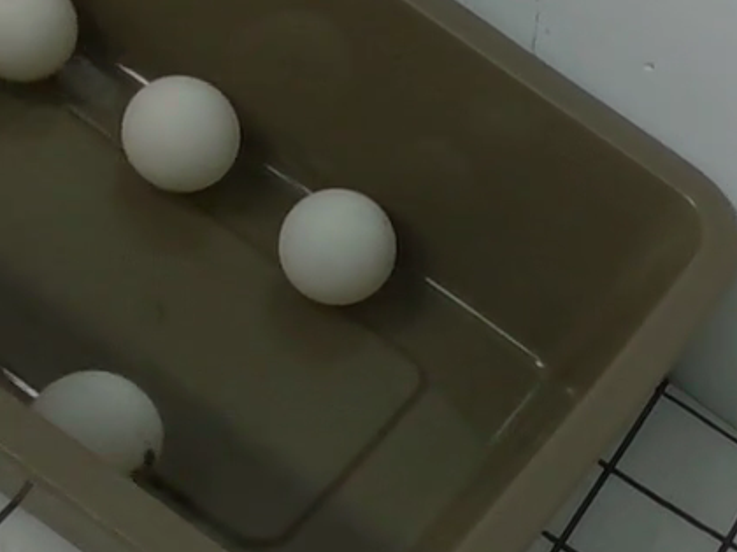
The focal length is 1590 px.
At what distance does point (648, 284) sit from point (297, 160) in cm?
14.4

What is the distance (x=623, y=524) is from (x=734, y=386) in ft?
0.229

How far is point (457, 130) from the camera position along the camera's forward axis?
541 mm

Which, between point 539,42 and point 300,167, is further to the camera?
point 300,167

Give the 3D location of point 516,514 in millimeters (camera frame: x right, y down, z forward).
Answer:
(39, 63, 412)

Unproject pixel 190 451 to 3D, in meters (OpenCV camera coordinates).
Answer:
(-0.057, 0.056, 0.508)

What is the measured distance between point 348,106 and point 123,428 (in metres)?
0.152

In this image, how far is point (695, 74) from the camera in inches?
19.62

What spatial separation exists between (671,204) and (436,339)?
10.2 centimetres

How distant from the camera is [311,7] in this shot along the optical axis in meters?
0.548

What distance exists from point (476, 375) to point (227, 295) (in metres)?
0.091

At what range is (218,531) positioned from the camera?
49.1cm

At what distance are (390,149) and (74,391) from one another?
0.148m

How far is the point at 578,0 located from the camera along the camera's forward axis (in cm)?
51.2

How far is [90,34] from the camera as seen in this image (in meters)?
0.610

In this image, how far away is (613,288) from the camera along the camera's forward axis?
53.2cm

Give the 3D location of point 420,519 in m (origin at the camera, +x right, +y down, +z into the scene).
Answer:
(0.017, 0.079, 0.512)

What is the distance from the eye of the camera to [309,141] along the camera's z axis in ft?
1.904

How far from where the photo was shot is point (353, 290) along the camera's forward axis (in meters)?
0.542
